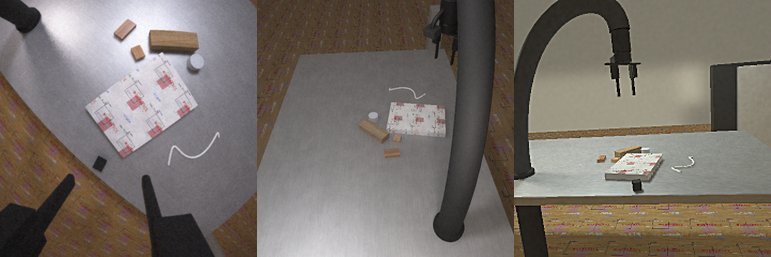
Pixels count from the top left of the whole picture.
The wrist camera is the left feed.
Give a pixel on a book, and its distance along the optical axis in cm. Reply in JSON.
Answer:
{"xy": [142, 105], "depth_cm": 36.7}

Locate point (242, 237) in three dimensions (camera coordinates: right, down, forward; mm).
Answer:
(1562, 1484, 1346)

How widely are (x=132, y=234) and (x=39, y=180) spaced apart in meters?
1.00

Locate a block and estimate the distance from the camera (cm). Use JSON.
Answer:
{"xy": [99, 163], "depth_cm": 38.9}

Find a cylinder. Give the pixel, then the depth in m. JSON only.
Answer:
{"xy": [195, 62], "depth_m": 0.344}

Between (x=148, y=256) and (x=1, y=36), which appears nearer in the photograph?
(x=1, y=36)

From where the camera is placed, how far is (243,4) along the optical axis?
1.052ft

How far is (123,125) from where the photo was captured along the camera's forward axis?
37.5 centimetres

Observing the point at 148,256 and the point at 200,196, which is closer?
the point at 200,196

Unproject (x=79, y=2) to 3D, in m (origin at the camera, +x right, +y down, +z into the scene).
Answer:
(-0.139, -0.369, 0.334)

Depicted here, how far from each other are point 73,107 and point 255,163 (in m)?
0.63

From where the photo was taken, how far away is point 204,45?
35.9 cm

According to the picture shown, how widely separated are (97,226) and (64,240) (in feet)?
1.71

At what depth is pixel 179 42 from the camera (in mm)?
332

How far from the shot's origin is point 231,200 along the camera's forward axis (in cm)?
45.0

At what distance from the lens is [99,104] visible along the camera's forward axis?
366 millimetres

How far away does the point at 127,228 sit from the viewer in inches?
48.98

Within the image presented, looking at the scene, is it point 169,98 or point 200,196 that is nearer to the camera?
point 169,98

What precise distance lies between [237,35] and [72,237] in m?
1.95

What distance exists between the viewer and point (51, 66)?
1.212 feet
